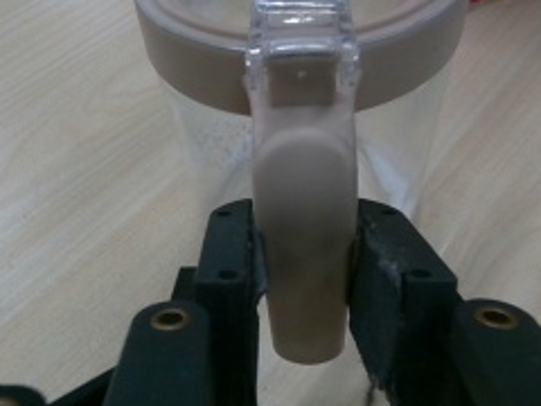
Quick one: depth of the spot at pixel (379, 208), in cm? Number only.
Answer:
10.1
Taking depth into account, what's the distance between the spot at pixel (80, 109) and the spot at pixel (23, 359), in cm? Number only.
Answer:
12.2
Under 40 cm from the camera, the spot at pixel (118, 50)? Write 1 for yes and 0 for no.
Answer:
1
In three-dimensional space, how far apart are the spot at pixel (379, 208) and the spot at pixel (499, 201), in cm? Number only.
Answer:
10.1
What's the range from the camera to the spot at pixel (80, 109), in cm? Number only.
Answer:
23.0
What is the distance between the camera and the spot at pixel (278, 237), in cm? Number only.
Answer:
8.8
